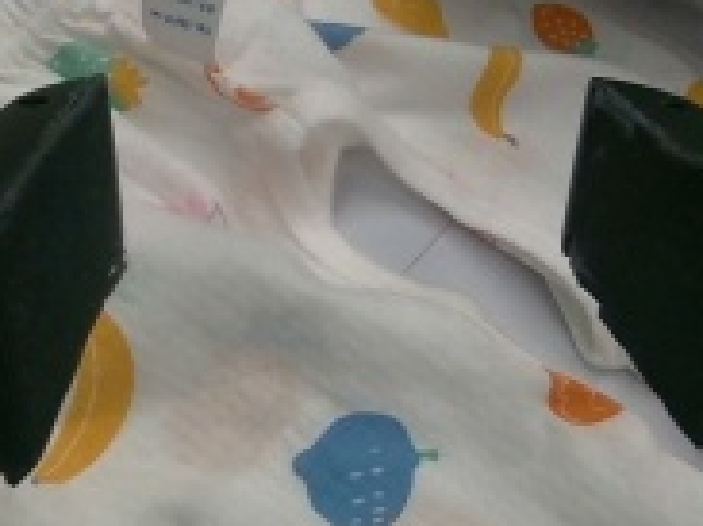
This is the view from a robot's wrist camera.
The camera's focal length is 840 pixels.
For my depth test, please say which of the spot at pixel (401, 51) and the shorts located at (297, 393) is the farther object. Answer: The spot at pixel (401, 51) is farther.
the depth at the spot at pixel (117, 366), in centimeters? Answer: I'd estimate 19.5 cm.
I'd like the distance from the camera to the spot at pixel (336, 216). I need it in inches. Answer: That's 9.2 in.
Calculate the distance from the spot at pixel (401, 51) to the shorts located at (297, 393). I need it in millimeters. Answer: Around 123 mm.
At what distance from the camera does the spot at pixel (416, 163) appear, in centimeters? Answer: Approximately 25.3 cm.
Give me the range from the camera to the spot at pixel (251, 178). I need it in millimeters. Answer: Somewhere near 233 mm.
